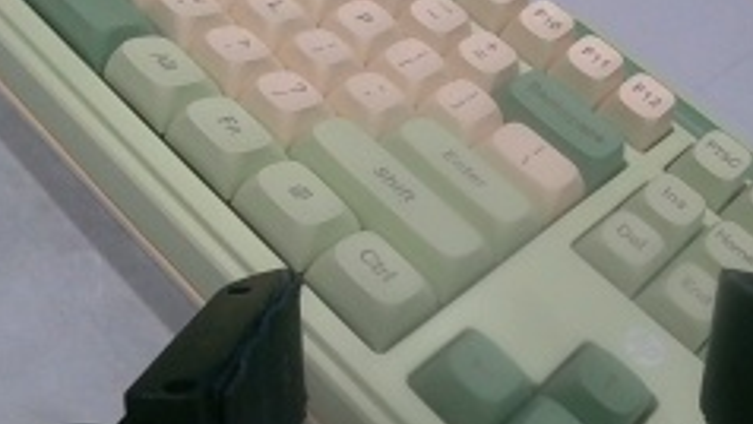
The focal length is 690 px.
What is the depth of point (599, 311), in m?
0.16
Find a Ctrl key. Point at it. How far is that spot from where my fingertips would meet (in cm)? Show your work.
Where the fingertips would meet: at (505, 337), depth ≈ 11.2 cm
Ctrl key: at (362, 276), depth ≈ 13.6 cm
Forward = object depth − fingertip depth = 13.6 − 11.2 = 2.4 cm
Right of the fingertips ≈ -2.6 cm
Down from the fingertips ≈ -1.0 cm
Total distance = √(forward² + right² + down²) = √(2.4² + (-2.6)² + (-1.0)²) = 3.7 cm
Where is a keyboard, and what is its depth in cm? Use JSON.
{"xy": [321, 99], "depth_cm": 16.1}
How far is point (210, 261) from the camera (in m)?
0.14
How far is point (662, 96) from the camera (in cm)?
19.4
